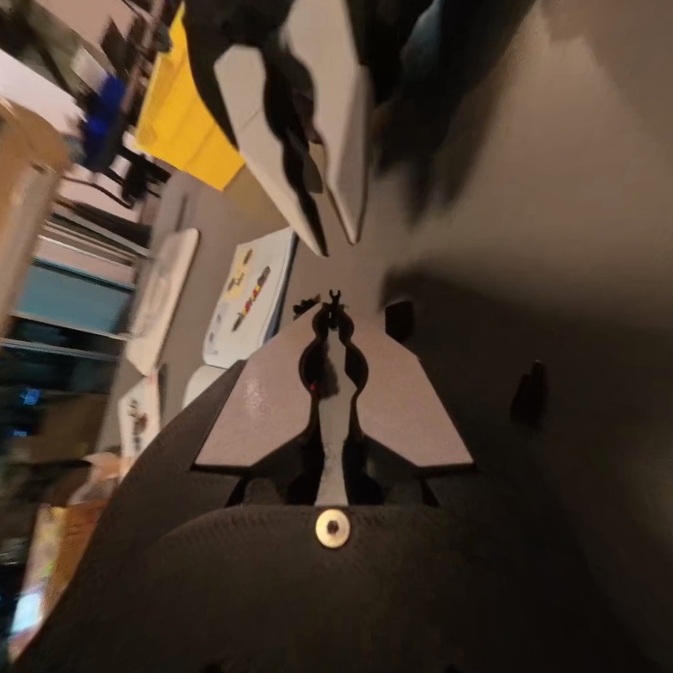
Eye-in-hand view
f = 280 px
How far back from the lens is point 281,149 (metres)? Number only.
0.126
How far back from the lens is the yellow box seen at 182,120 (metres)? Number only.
0.305
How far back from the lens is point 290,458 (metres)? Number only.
0.068
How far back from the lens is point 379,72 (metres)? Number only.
0.168
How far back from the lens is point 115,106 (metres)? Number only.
1.683
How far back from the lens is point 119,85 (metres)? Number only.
1.686
